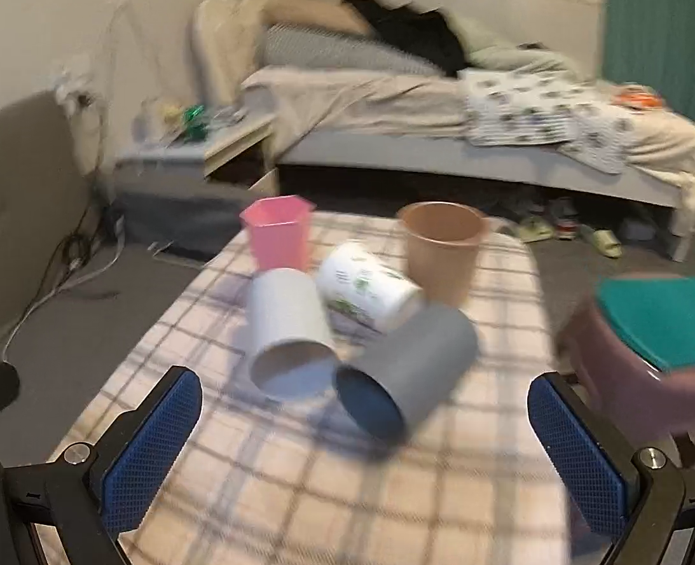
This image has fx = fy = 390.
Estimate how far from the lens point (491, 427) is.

About 10.9 inches.

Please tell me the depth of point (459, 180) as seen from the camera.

About 65.8 inches.

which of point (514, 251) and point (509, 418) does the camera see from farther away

Point (514, 251).

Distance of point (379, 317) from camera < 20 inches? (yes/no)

Yes.

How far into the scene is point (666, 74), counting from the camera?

About 75.9 inches.

